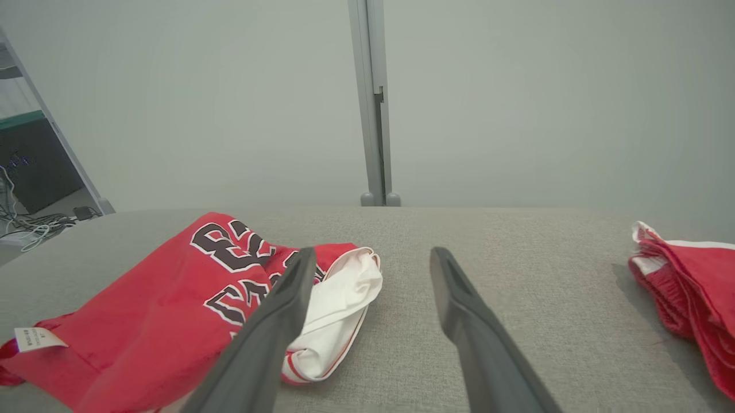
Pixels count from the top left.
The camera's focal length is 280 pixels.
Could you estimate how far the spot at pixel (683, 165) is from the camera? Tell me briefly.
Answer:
It's 58.9 cm away.
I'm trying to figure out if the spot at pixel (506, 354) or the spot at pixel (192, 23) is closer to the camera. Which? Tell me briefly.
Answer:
The nearer one is the spot at pixel (506, 354).
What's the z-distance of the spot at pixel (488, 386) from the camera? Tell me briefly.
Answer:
Somewhere near 6.1 cm.
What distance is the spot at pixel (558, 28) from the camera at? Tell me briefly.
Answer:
Around 51.3 cm.
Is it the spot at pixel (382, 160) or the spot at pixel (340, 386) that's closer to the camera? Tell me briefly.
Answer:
The spot at pixel (340, 386), it seems.
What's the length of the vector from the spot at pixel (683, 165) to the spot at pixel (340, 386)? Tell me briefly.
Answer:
84.9 cm or so.
